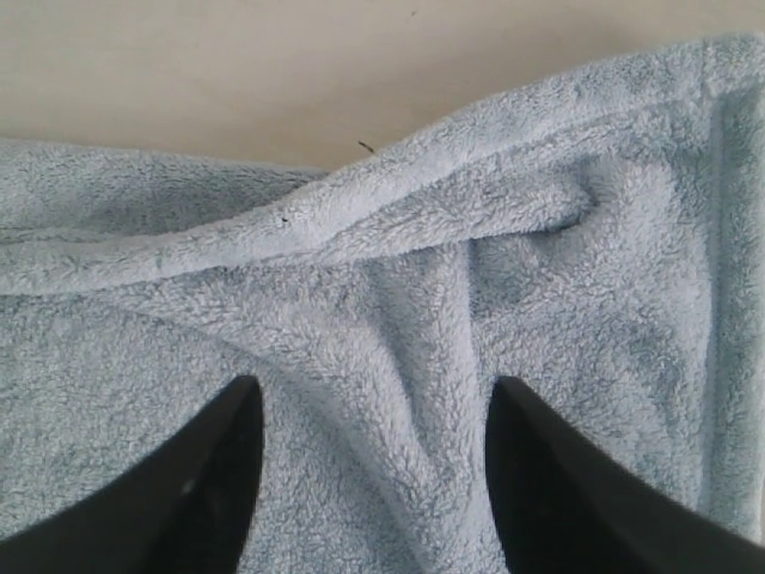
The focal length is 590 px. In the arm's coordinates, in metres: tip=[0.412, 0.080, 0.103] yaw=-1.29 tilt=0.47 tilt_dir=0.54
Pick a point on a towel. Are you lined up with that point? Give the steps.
Towel: pixel (562, 238)
Spot straight below the gripper: (408, 375)
Error right in the picture ~ 0.057 m
Error up in the picture ~ 0.052 m
Picture right, in the arm's axes = (cos(yaw), sin(yaw)) = (cos(-1.29), sin(-1.29)) = (0.277, -0.961)
Picture up, in the arm's axes = (-sin(yaw), cos(yaw)) = (0.961, 0.277)
Move = error right * picture right + error up * picture up = 0.057 * (0.277, -0.961) + 0.052 * (0.961, 0.277) = (0.066, -0.040) m
New position = tip + move = (0.412, 0.080) + (0.066, -0.040) = (0.478, 0.040) m
Length of the move = sqrt(0.066**2 + (-0.040)**2) = 0.077 m
Lined up (within 0.02 m)? 0.077 >= 0.02, so no
